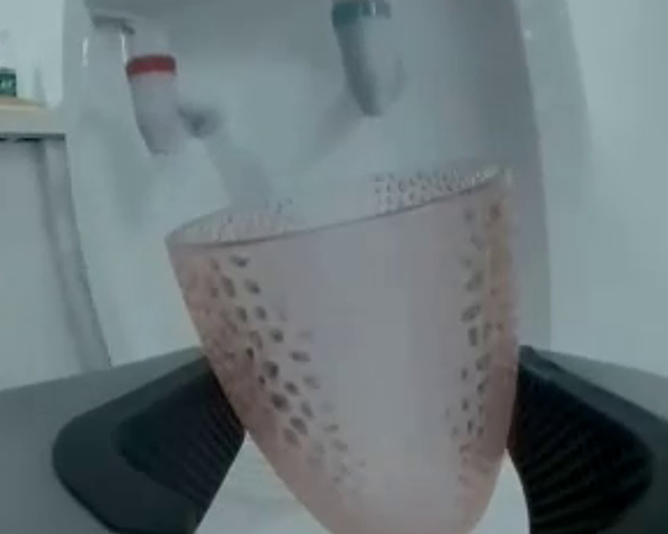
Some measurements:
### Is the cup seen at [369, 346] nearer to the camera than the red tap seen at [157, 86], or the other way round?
The cup

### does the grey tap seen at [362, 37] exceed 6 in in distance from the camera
No

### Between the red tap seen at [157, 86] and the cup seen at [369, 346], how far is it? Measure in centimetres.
Roughly 16.1 cm

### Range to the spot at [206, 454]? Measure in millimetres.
Roughly 77 mm

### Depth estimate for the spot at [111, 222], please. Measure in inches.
Roughly 8.2 in

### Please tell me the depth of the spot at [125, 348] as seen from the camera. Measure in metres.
Roughly 0.230 m

